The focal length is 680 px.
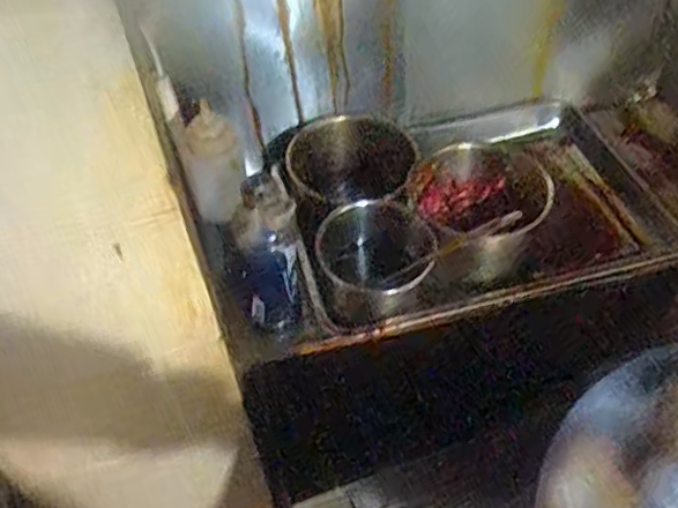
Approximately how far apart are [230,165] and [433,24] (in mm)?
424

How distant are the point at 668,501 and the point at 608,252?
1.093 ft

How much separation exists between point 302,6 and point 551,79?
432mm

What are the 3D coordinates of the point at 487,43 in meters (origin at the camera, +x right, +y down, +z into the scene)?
(0.224, -0.317, 1.021)

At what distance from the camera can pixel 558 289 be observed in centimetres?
91.1

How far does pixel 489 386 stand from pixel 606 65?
20.99 inches

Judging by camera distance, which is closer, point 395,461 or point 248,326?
point 248,326

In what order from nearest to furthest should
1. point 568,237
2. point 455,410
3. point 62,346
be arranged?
1. point 62,346
2. point 568,237
3. point 455,410

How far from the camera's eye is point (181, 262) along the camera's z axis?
68.9cm

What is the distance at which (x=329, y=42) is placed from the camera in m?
0.893

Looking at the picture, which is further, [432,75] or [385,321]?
[432,75]

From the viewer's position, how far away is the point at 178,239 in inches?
26.00

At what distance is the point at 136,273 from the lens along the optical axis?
67.7cm

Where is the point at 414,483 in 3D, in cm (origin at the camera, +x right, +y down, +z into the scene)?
(10.9, 33.4, 99.0)

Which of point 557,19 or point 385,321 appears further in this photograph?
point 557,19

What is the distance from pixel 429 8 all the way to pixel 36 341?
687 millimetres

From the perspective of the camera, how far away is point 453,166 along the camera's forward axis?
911mm

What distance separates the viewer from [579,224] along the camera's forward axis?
34.79 inches

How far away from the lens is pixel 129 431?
85.9 cm

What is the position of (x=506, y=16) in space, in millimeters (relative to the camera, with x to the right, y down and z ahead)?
(246, -349, 999)

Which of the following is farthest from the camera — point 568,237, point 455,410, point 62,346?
point 455,410

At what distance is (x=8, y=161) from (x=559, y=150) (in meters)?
0.833

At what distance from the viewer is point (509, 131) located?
108.5cm
